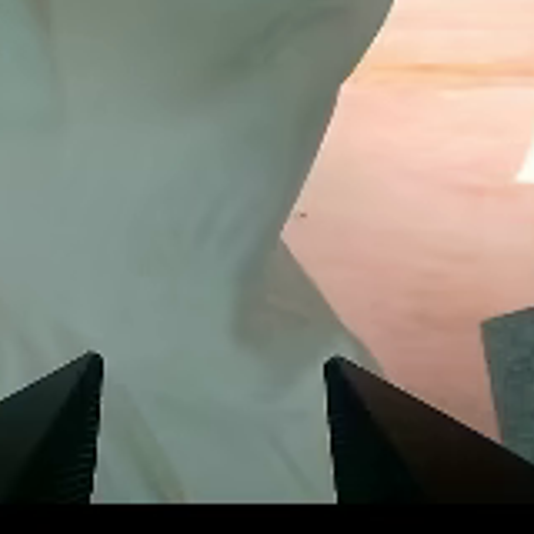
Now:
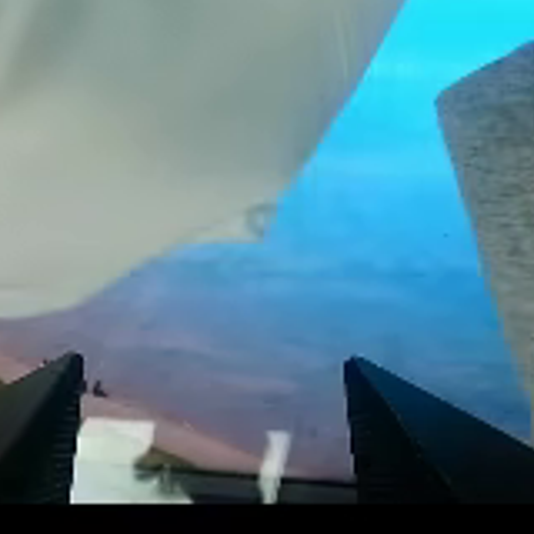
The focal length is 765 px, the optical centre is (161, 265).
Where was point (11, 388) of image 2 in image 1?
on the gripper
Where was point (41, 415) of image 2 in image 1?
on the gripper
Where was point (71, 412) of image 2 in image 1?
on the gripper
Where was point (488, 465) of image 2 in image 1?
on the gripper
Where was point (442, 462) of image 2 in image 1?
on the gripper
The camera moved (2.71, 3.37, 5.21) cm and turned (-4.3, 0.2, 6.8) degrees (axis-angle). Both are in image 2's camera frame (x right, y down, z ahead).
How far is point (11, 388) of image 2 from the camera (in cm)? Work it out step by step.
Same point in image 1: it moves with the camera, so can't triangulate
Estimated depth ≈ 14.3 cm
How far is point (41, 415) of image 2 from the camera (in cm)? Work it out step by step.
Same point in image 1: it moves with the camera, so can't triangulate
Estimated depth ≈ 13.8 cm
